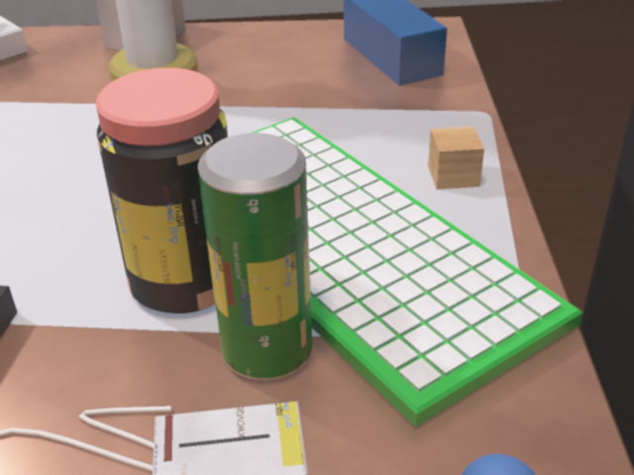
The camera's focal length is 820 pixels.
How much distance separates the camera from the cube seen at (455, 157)? Round it. -> Approx. 60cm
In terms of depth, which comes first from the camera: the surface at (293, 428) or the jar seen at (160, 182)? -> The surface at (293, 428)
what depth is the keyboard seen at (412, 287) at
Round it. -> Approx. 50cm
Estimate the distance that separates the surface at (200, 199) and the keyboard seen at (412, 287). Round it. -> Approx. 14cm
Give me the depth of the surface at (200, 199). Round it. -> Approx. 46cm
How far is it from the cube seen at (455, 157) over to the jar seen at (160, 182)? Round it. -> Approx. 24cm
Which is nearer in depth, the surface at (383, 235) or the surface at (383, 421)? -> The surface at (383, 421)
The surface at (376, 148) is less than 40cm from camera, true? Write 1 for yes and 0 for no. -> 0
